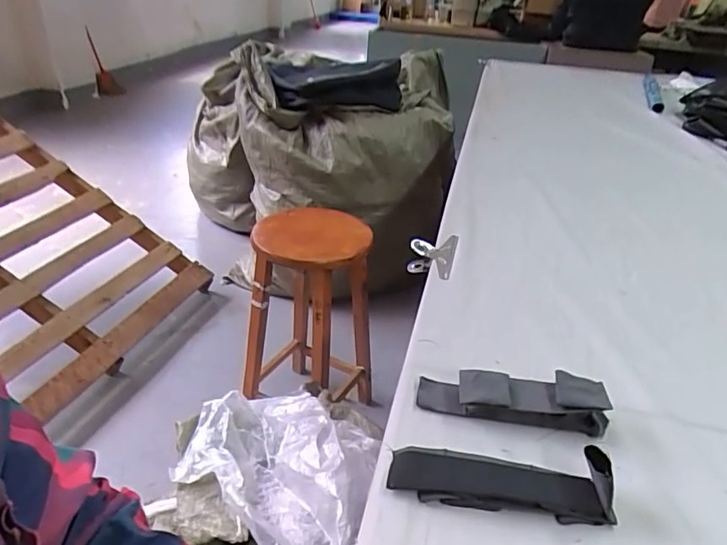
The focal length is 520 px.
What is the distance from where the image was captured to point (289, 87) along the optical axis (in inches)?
74.30

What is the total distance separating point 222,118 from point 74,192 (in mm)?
675

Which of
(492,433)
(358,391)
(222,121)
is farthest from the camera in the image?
(222,121)

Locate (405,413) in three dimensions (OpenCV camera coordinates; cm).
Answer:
(4.4, 14.8, 54.5)

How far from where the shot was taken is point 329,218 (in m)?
1.31

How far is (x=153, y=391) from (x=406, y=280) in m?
0.95

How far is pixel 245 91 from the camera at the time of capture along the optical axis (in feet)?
6.29

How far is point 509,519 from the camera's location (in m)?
0.45

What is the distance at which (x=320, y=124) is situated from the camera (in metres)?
1.82

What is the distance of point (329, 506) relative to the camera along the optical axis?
77.9cm

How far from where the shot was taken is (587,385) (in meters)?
0.54

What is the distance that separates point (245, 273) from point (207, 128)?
72.7cm

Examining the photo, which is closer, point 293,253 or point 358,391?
point 293,253

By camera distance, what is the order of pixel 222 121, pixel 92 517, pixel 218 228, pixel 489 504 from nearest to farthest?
pixel 92 517
pixel 489 504
pixel 222 121
pixel 218 228

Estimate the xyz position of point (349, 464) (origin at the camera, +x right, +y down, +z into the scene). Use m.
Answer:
(-0.022, 0.308, 0.835)

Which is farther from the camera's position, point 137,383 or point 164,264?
point 164,264

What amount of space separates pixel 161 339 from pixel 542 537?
1.65 metres

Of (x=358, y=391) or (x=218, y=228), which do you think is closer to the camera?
(x=358, y=391)

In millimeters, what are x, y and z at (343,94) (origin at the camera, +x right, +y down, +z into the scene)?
(-69, -622, 1814)

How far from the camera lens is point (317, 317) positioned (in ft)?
4.04

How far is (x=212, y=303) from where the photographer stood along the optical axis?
1.97 m

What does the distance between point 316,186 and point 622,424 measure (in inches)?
54.62

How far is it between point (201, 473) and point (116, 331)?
3.036 feet
